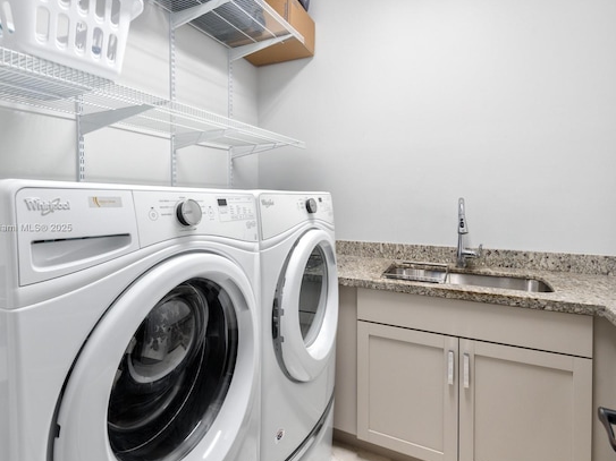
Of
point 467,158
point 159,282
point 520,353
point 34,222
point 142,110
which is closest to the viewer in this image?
point 34,222

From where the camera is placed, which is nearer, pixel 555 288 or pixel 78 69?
pixel 78 69

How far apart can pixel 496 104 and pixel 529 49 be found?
0.29 meters

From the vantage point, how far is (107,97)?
122cm

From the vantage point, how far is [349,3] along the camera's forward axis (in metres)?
2.24

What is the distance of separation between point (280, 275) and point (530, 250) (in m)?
1.42

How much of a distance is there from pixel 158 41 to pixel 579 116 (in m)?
2.01

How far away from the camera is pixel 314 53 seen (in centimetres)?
236

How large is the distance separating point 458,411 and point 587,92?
1.57 metres

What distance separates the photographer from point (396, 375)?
5.45 ft

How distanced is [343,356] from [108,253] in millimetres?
1380

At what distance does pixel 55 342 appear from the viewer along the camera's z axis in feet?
1.85

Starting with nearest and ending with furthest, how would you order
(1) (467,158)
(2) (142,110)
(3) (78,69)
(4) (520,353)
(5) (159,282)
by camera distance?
(5) (159,282), (3) (78,69), (2) (142,110), (4) (520,353), (1) (467,158)

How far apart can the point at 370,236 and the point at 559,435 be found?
1.25 meters

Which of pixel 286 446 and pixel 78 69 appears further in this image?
pixel 286 446

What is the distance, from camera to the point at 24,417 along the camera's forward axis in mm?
533

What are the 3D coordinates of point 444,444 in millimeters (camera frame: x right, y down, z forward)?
(566, 896, 1578)

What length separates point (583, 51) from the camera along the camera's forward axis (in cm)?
179

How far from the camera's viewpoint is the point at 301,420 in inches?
53.1

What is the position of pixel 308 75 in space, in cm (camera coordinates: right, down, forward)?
(0, -101, 238)

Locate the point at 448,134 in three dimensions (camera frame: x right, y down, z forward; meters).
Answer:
(0.77, -0.53, 2.06)

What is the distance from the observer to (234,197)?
1013mm

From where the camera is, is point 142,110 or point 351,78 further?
point 351,78
